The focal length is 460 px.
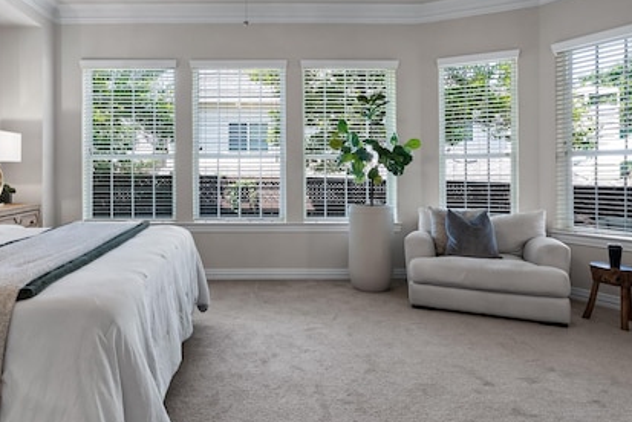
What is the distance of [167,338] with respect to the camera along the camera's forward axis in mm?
2151

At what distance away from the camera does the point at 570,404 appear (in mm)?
2544

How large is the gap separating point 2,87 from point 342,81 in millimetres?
3548

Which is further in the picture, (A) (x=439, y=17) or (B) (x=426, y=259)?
(A) (x=439, y=17)

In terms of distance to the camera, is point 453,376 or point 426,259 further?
point 426,259

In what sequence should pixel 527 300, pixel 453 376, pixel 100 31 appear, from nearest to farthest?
pixel 453 376, pixel 527 300, pixel 100 31

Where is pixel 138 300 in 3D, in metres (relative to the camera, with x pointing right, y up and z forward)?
(-0.68, -0.34, 1.70)

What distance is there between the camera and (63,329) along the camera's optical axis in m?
1.40

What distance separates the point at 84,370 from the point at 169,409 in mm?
1023

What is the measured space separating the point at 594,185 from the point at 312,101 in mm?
2754

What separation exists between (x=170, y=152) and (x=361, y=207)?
2.13 m

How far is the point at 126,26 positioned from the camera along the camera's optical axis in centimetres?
463

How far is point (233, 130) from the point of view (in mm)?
4878

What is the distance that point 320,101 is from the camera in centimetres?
494

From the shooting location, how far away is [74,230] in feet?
9.14

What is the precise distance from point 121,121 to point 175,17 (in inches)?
50.1

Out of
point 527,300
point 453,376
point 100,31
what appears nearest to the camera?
point 453,376

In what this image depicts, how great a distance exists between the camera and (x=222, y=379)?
2.61m

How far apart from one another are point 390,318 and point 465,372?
1.00 meters

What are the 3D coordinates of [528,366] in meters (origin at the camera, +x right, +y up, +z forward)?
(1.25, -0.91, 2.99)

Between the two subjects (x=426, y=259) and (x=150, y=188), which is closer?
(x=426, y=259)

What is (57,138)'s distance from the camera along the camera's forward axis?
4.67 m

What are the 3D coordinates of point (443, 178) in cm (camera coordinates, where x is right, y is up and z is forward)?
(133, 37, 504)
